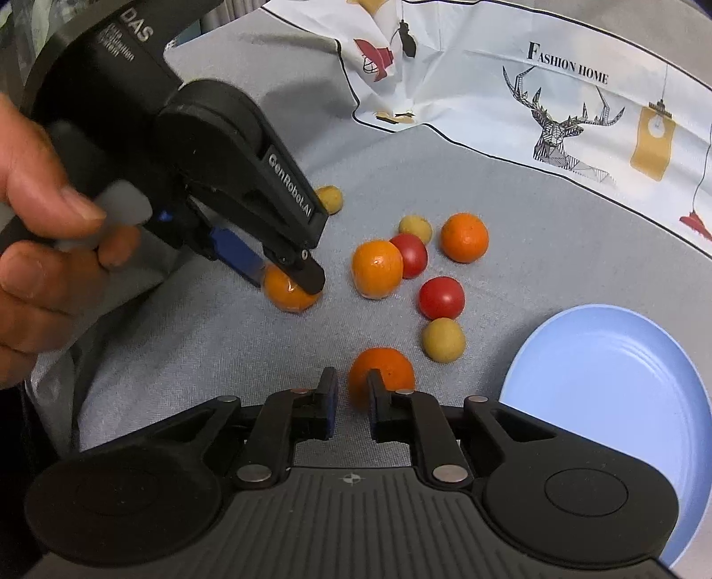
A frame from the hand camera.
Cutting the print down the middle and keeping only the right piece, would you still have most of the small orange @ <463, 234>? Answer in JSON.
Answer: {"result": "yes"}
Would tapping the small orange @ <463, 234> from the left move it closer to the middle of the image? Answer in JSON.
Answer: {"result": "no"}
